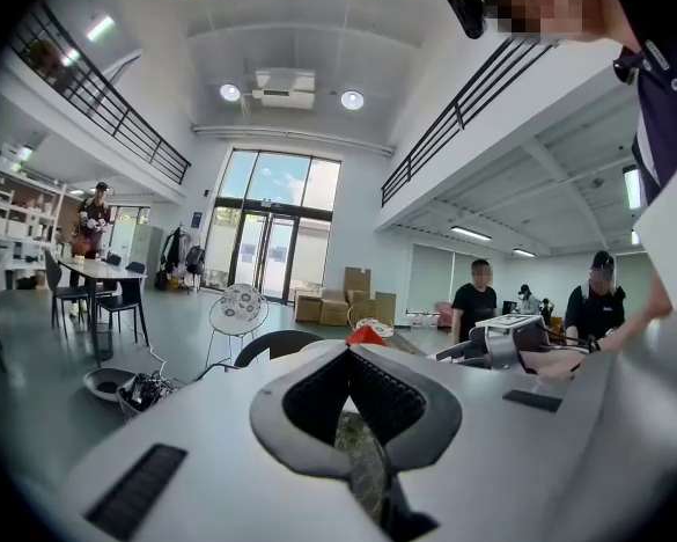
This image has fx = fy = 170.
the spot at pixel column 461, row 147 range from camera: 1.45 metres
the spot at pixel column 359, row 250 range from camera: 4.28 metres
the spot at pixel column 218, row 277 distance from lens: 4.00 metres
distance from camera to the spot at pixel column 396, row 337: 3.38 metres
the spot at pixel column 287, row 221 camera distance: 4.28 metres
